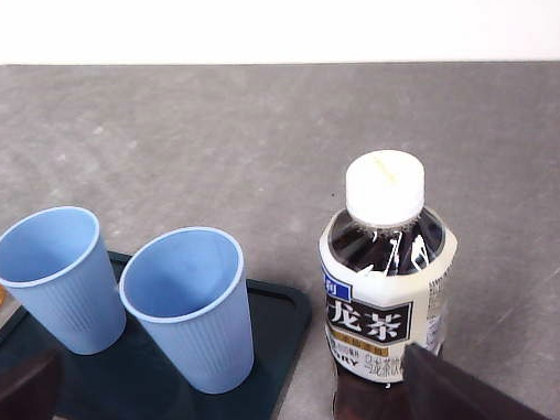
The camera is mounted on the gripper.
### How far ahead of your fingertips is the oolong bottle at (384, 311), counting only the way the gripper faces, in m? Number only.
0.089

### From the jaws, how far left or right is the oolong bottle at (384, 311), in m? Number only. Count right as positive.
0.066

